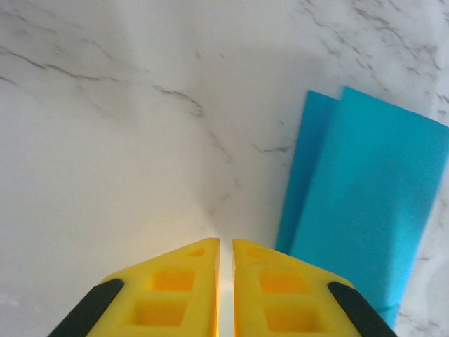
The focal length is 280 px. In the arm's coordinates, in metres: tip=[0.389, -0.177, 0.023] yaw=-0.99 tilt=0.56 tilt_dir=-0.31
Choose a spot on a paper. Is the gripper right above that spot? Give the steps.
Paper: at (365, 196)
Where the gripper would land: (214, 240)
Gap right in the image ≈ 0.070 m
Gap up in the image ≈ 0.012 m
Image right, in the arm's axes = (cos(yaw), sin(yaw)) = (cos(-0.99), sin(-0.99)) = (0.549, -0.836)
Image up, in the arm's axes = (-sin(yaw), cos(yaw)) = (0.836, 0.549)
Move = gap right * image right + gap up * image up = 0.070 * (0.549, -0.836) + 0.012 * (0.836, 0.549) = (0.048, -0.052) m
New position = tip + move = (0.389, -0.177) + (0.048, -0.052) = (0.437, -0.229) m
Distance to move = sqrt(0.048^2 + (-0.052)^2) = 0.071 m
Lined up (within 0.02 m)? 0.071 >= 0.02, so no
